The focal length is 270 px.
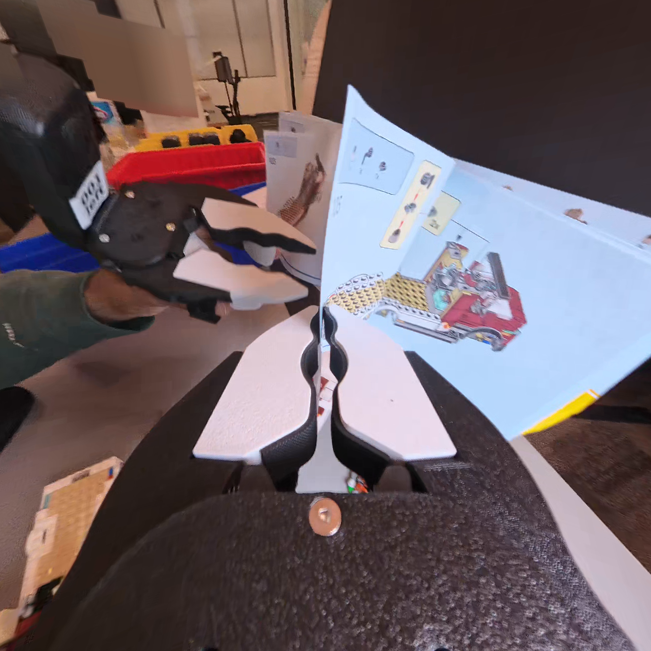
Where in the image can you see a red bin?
(197,165)

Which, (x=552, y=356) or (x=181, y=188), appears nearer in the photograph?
(x=552, y=356)

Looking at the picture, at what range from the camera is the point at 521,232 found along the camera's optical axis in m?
0.14

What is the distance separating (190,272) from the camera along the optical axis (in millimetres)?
188

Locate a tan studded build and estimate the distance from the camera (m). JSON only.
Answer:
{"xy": [66, 511], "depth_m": 0.265}

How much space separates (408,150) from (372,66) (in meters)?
0.12

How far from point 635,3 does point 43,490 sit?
0.53 m

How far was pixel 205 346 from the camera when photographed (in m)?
0.44

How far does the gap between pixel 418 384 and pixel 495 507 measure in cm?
3.4

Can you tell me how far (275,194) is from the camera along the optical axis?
331 mm

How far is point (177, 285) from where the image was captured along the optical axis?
0.18m

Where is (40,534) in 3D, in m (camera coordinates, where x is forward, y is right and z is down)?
(0.250, -0.261, 0.191)

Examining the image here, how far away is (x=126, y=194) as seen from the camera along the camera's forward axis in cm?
19.9

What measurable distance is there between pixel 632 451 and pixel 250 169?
1.62 metres

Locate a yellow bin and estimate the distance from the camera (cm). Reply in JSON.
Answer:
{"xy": [208, 135], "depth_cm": 89.2}

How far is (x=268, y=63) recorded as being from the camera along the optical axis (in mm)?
4786

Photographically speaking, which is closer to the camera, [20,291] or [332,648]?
[332,648]

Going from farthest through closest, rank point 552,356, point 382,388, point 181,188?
point 181,188 > point 552,356 > point 382,388

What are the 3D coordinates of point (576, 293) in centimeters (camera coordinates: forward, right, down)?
(13.5, 12.4, -1.6)

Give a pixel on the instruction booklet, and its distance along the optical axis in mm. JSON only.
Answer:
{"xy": [475, 268], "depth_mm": 164}

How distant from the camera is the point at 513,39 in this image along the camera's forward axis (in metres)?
0.14
